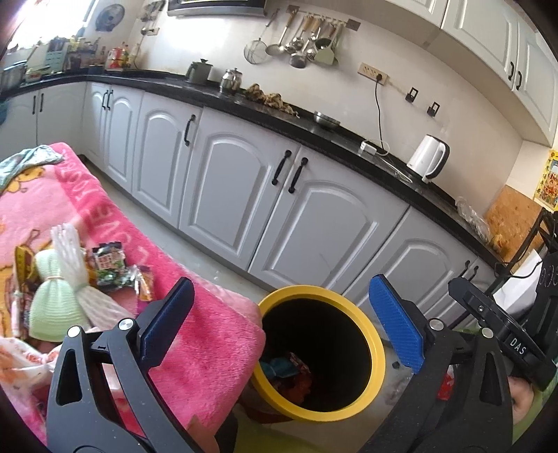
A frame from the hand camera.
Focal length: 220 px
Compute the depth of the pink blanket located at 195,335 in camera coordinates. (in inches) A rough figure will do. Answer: 8 inches from the camera.
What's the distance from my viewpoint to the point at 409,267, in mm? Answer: I'd say 665 millimeters.
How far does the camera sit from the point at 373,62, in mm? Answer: Its depth is about 830 millimeters.
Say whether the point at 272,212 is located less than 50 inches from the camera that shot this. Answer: Yes.
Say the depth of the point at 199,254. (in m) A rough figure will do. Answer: Depth: 1.02 meters.
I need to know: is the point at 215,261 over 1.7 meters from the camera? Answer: No.
